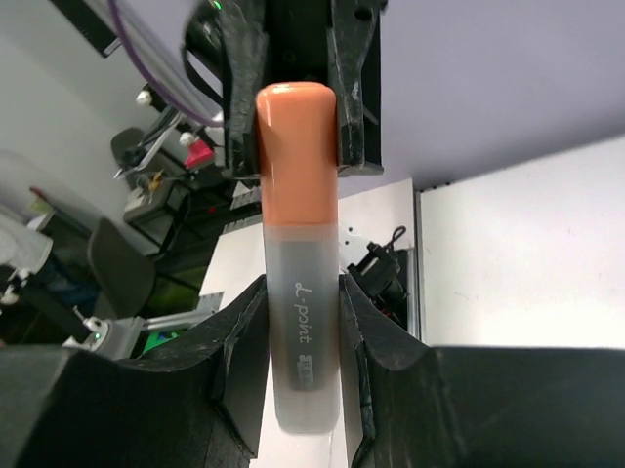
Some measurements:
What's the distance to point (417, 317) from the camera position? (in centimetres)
Around 66.6 cm.

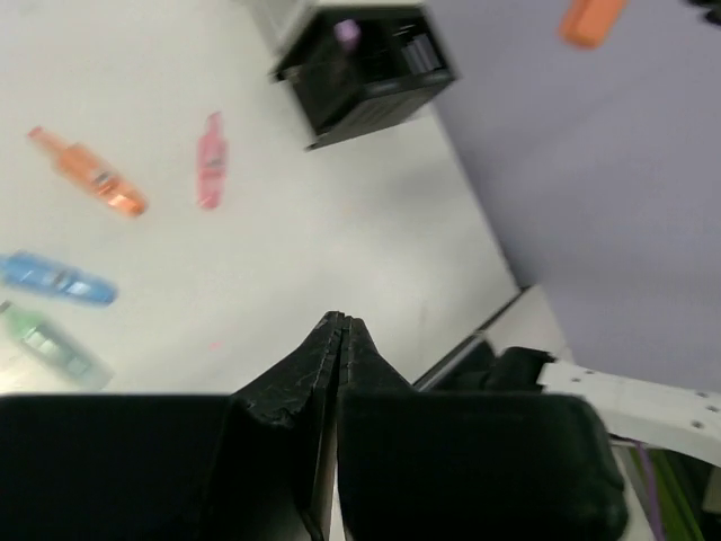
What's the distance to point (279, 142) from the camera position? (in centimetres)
Around 56.2 cm.

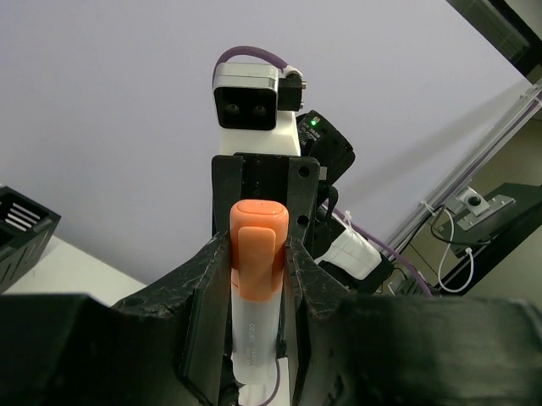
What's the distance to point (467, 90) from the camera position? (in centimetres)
Around 69.5 cm.

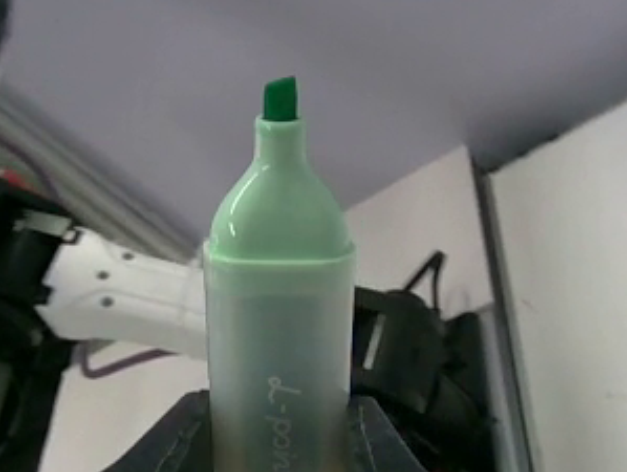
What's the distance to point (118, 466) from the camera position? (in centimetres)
Around 10.3 cm.

